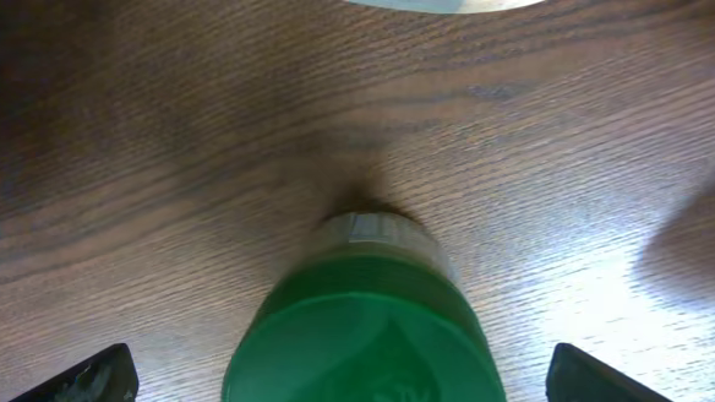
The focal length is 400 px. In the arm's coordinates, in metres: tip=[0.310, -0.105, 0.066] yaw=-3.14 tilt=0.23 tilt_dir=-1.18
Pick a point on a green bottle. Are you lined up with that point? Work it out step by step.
Green bottle: at (361, 367)
Where the gripper would land: (344, 365)
Offset right in the picture ≈ 0.004 m
Offset up in the picture ≈ 0.005 m
Picture right, in the arm's axes = (cos(yaw), sin(yaw)) = (cos(-3.14), sin(-3.14)) = (-1.000, -0.002)
Picture up, in the arm's axes = (-sin(yaw), cos(yaw)) = (0.002, -1.000)
Move = offset right × picture right + offset up × picture up = 0.004 × (-1.000, -0.002) + 0.005 × (0.002, -1.000) = (-0.004, -0.005) m
Goal = tip + move = (0.310, -0.105) + (-0.004, -0.005) = (0.306, -0.110) m
Length of the move = √((-0.004)² + (-0.005)²) = 0.006 m
Lined up (within 0.02 m)? 0.006 < 0.02, so yes
